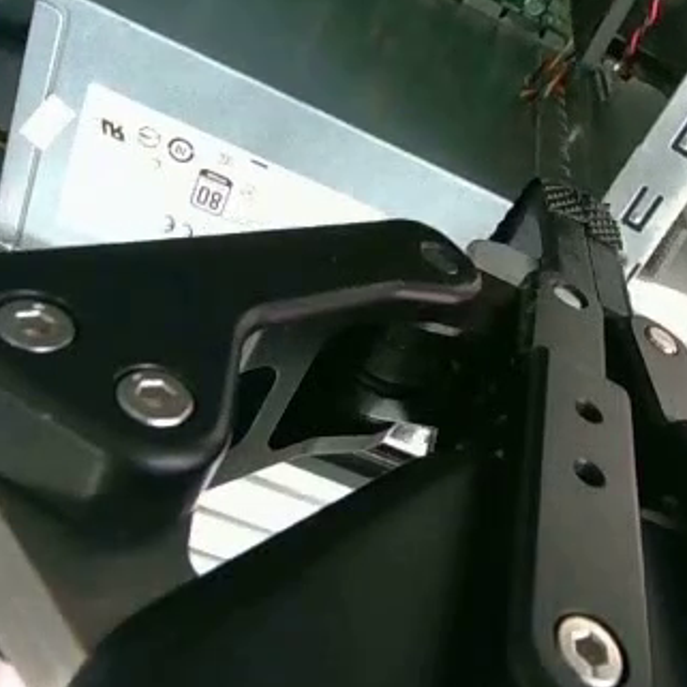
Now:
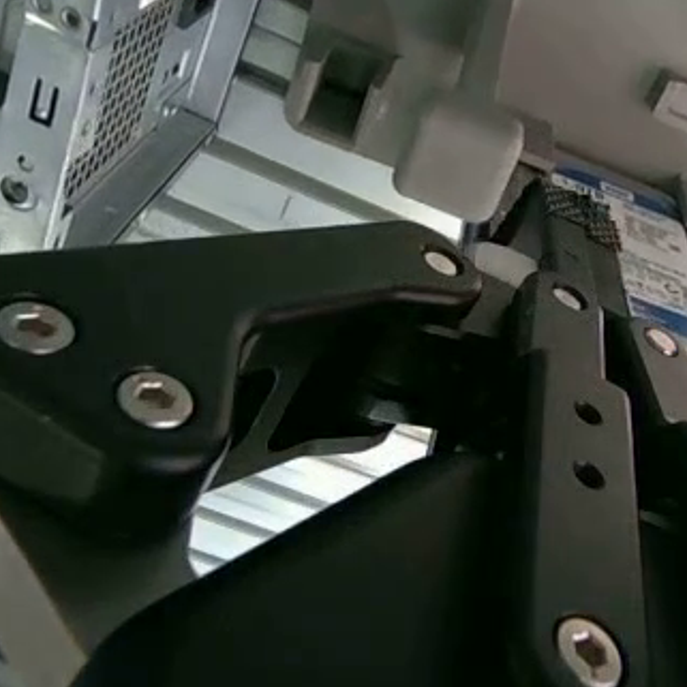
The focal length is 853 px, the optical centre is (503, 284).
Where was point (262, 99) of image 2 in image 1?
hidden
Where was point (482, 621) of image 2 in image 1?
on the gripper
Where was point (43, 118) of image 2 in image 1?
hidden
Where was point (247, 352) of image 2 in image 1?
on the gripper
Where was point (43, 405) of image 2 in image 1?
on the gripper
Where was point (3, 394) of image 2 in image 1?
on the gripper
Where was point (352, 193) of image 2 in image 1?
hidden
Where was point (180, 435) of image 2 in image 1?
on the gripper
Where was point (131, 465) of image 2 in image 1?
on the gripper
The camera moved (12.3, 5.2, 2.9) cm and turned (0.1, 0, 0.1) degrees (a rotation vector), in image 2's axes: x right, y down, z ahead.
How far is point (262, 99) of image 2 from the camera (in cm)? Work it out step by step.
Same point in image 1: hidden, so can't triangulate
Estimated depth ≈ 37.2 cm
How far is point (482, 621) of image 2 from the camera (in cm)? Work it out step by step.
Same point in image 1: it moves with the camera, so can't triangulate
Estimated depth ≈ 7.0 cm
